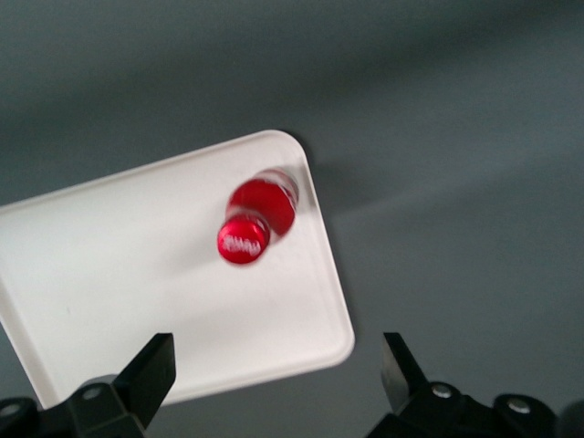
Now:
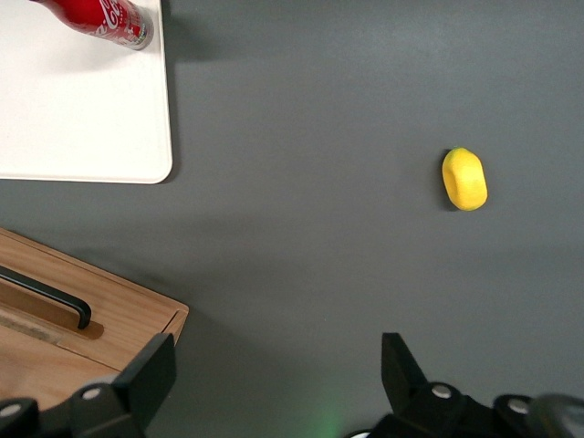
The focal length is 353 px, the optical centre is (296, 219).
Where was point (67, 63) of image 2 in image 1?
[202, 254]
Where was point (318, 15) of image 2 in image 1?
[497, 110]
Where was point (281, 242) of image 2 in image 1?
[500, 377]
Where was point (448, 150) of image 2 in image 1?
out of view
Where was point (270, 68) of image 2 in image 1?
[449, 187]
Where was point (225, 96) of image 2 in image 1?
[400, 234]
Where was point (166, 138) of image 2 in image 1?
[338, 303]
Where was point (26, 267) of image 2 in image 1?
out of view
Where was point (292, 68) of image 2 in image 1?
[476, 180]
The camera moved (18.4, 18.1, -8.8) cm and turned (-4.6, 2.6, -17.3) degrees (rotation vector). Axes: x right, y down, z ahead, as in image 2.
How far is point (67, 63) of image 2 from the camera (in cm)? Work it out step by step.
Same point in image 1: (202, 254)
Lens distortion: small
With the camera's turn undone = (202, 254) rotated by (4.6, -2.6, 17.3) degrees = (183, 194)
Shift in y = 194 − 63 = 131 px
Pixels from centre = 194 − 219 = -25 px
Depth = (focal length × move down − pixels from centre × move ahead) / shift = (353 × 18.1 − (-25) × (-8.8)) / 131 = (6389.3 − 220) / 131 = 6169.3 / 131 = 47.1 cm
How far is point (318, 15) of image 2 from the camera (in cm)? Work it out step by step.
Same point in image 1: (497, 110)
Lens distortion: small
With the camera's turn undone = (497, 110) rotated by (4.6, -2.6, 17.3) degrees = (508, 145)
Shift in x = 508 − 318 = 190 px
Pixels from centre = 508 − 296 = 212 px
Depth = (focal length × move right − pixels from centre × move ahead) / shift = (353 × 18.4 − 212 × (-8.8)) / 190 = (6495.2 − (-1865.6)) / 190 = 8360.8 / 190 = 44.0 cm
